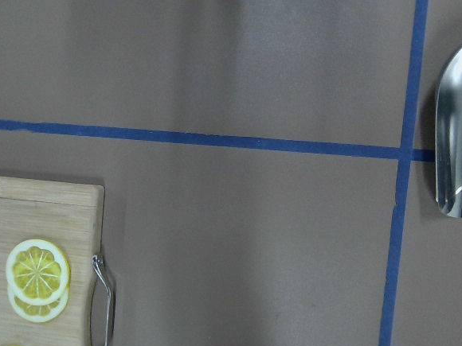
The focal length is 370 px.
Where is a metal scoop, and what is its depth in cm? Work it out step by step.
Location: (458, 152)
Edges: (456, 51), (456, 217)
Span in the image = 217 - 51 = 166 px
Physical span ≈ 13.1 cm
Depth = focal length · physical span / span in the image = 370 · 13.1 / 166 = 29.2 cm
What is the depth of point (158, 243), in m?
0.338
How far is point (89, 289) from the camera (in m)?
0.333
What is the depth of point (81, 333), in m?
0.333
